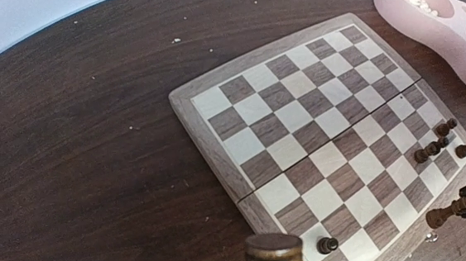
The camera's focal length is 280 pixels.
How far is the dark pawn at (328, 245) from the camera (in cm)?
25.3
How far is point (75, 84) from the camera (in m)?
0.309
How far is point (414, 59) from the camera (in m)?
0.375
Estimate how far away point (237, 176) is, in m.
0.259
